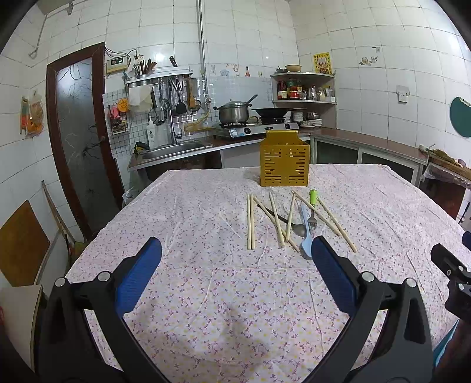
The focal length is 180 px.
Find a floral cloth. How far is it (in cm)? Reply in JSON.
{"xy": [206, 295], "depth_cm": 23.5}
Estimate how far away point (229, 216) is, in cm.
42.5
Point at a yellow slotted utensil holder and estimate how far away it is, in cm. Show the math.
Position in the image: (284, 160)
Endpoints: (259, 158), (309, 158)
Span in the image = 309 − 259 = 50 px
Physical span ≈ 15.3 cm
Distance = focal length × physical span / span in the image = 180 × 15.3 / 50 = 55.1 cm
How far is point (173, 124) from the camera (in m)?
1.391
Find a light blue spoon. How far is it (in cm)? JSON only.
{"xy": [306, 247], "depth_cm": 29.9}
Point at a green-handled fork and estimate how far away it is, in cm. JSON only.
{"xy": [313, 196], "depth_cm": 46.4}
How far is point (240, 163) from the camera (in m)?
1.358
